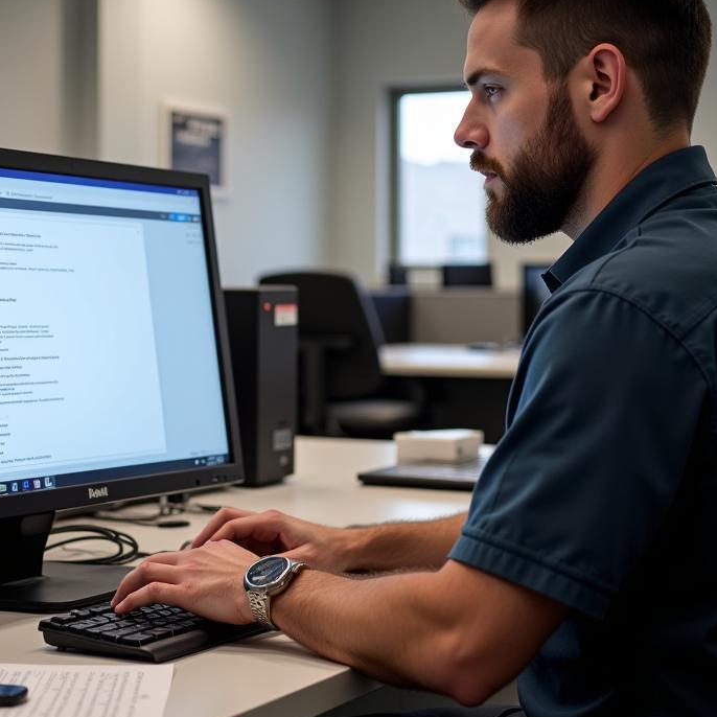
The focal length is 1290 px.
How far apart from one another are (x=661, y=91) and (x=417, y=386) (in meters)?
3.89

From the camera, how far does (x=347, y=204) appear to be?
832 cm

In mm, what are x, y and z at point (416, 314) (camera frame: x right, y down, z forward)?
(267, -205, 5948)

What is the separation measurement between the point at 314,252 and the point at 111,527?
6.52m

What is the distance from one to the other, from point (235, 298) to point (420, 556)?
0.73 metres

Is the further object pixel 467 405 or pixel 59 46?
pixel 59 46

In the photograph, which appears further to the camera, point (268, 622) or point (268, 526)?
point (268, 526)

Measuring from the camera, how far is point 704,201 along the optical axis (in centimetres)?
111

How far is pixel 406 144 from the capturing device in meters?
8.32

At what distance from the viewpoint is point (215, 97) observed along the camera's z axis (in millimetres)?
7135

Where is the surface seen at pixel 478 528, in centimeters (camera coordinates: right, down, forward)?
(9, 13, 97)

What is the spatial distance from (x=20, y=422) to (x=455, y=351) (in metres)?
3.99

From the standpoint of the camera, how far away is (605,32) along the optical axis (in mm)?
1151

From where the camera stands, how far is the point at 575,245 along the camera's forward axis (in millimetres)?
1156

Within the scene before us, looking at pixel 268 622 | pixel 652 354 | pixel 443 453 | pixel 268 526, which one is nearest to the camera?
pixel 652 354

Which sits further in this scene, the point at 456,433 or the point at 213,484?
the point at 456,433

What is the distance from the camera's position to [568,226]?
4.01ft

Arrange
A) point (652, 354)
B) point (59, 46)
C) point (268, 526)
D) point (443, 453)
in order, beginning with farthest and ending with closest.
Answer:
point (59, 46)
point (443, 453)
point (268, 526)
point (652, 354)

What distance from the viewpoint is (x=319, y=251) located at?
8.23 m

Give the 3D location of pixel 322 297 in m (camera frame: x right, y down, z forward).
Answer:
(-0.13, -0.22, 4.68)

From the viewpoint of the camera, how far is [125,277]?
1386 mm

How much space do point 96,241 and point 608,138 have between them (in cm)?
55

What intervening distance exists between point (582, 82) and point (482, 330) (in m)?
4.57
